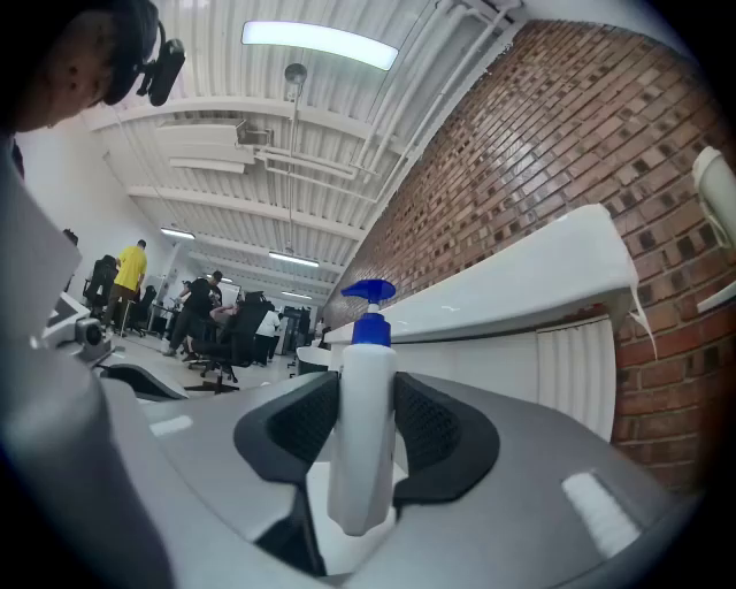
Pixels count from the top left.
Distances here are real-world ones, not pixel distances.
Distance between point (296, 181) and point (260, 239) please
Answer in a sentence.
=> I'd say 6.2 ft.
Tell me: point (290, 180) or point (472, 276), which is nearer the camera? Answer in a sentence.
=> That's point (472, 276).
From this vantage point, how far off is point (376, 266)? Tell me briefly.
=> Close to 6.1 ft.
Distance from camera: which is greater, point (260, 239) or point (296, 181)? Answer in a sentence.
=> Point (260, 239), it's more distant.
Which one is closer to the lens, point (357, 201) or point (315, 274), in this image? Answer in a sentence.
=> Point (357, 201) is closer to the camera.
